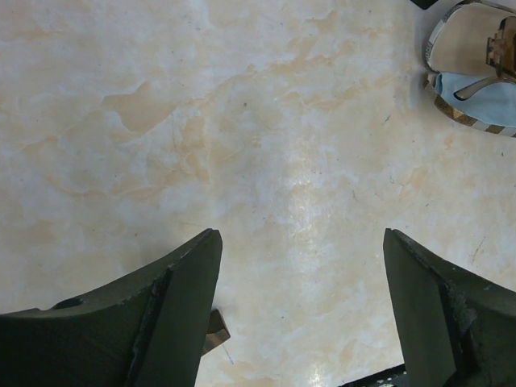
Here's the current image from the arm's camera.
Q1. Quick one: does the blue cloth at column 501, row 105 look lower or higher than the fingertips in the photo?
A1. In the photo, the blue cloth at column 501, row 105 appears higher than the fingertips.

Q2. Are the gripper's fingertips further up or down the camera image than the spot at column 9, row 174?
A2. The gripper's fingertips are further down in the camera image.

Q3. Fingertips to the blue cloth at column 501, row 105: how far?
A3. About 0.230 meters from the blue cloth at column 501, row 105.

